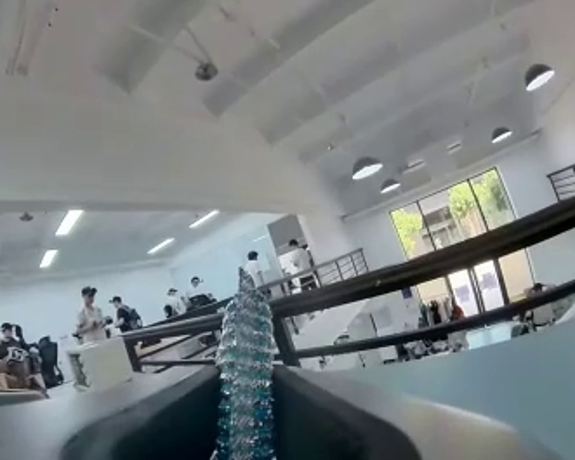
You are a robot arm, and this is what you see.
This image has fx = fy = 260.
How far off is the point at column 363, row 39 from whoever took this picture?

The depth is 322.7 centimeters.

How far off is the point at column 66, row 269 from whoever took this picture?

The depth is 467.2 centimeters.

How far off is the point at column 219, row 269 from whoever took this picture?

The depth is 574.9 centimeters.

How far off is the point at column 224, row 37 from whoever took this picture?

The depth is 255.6 centimeters.

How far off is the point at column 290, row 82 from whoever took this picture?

The depth is 371.1 centimeters.

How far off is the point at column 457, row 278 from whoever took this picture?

The depth is 613.4 centimeters.

